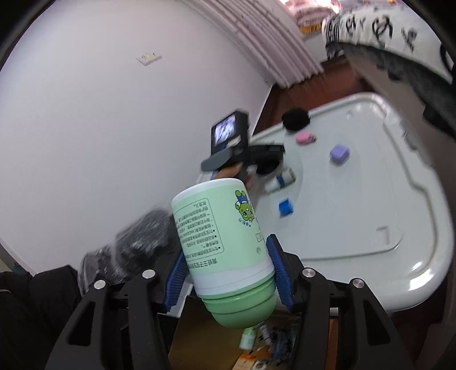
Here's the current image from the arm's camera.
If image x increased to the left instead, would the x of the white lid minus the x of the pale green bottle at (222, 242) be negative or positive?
negative
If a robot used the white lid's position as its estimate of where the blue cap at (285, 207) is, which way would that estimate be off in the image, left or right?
right
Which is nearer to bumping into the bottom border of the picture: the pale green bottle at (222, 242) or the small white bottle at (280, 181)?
the pale green bottle
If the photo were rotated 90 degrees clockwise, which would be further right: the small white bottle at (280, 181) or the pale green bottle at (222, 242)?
the small white bottle
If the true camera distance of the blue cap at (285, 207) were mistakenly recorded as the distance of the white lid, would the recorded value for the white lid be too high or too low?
too high
